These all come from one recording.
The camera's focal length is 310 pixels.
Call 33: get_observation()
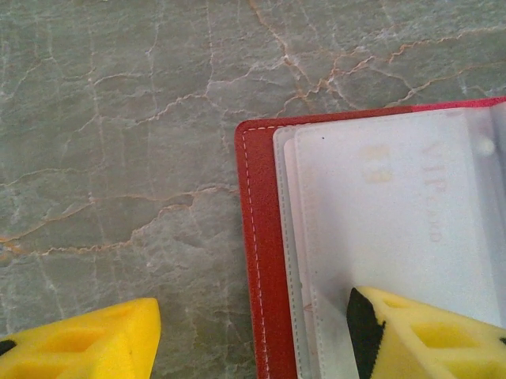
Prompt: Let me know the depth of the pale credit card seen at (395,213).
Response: Approximately 10 cm

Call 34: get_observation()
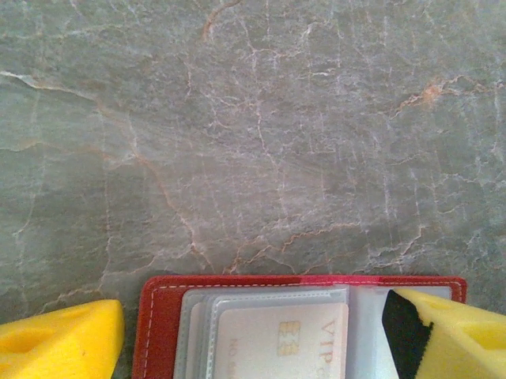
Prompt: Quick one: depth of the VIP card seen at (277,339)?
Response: Approximately 11 cm

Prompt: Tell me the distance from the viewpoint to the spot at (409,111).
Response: Approximately 16 cm

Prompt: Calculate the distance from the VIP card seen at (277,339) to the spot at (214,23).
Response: Approximately 12 cm

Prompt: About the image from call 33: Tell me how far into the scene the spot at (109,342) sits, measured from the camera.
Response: Approximately 6 cm

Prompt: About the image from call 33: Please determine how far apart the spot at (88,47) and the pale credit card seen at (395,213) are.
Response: Approximately 12 cm

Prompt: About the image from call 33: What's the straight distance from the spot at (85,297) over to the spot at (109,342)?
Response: Approximately 5 cm

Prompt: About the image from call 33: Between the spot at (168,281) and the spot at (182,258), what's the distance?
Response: Approximately 1 cm

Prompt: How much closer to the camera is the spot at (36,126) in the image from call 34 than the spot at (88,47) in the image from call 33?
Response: 3 cm

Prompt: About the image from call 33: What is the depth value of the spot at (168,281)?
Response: Approximately 11 cm

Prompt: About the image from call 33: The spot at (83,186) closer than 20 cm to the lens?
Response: Yep

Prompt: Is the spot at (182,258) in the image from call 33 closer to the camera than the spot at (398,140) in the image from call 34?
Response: Yep

